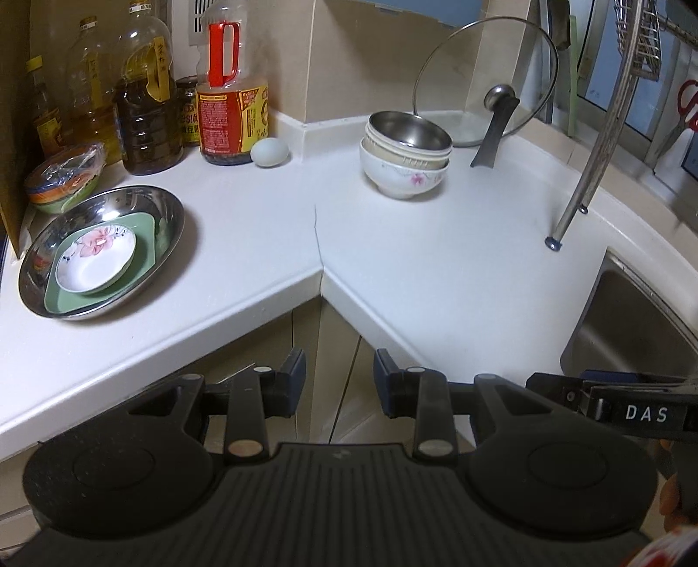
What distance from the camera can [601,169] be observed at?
18.18 inches

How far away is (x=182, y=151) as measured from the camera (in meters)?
0.467

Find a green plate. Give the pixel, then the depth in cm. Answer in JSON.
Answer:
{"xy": [145, 257], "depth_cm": 29.5}

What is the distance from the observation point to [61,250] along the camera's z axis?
0.283m

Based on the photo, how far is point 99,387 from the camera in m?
0.210

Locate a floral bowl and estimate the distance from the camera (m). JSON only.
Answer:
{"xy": [405, 181], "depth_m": 0.384}

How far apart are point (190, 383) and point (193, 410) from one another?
14 millimetres

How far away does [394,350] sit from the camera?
0.277m

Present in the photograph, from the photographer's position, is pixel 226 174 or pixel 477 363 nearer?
pixel 477 363

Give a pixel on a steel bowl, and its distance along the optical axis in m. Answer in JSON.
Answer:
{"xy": [410, 129], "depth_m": 0.423}

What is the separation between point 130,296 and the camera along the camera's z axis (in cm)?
25.2

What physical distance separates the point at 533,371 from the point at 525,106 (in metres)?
0.653

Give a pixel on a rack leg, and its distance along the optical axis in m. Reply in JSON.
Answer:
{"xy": [579, 193], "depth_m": 0.346}

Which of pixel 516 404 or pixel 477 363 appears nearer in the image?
pixel 516 404

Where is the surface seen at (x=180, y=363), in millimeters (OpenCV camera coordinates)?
(-145, 78, 264)

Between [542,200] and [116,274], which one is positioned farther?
[542,200]

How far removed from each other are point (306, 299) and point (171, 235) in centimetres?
15.4

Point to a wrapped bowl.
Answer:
(65,179)

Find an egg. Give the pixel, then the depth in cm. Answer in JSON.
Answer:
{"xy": [269, 152], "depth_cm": 44.6}

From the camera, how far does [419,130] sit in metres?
0.422

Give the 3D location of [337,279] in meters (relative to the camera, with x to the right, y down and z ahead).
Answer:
(-0.003, 0.002, 0.315)

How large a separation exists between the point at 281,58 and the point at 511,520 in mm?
567

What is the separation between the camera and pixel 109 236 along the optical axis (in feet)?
0.992
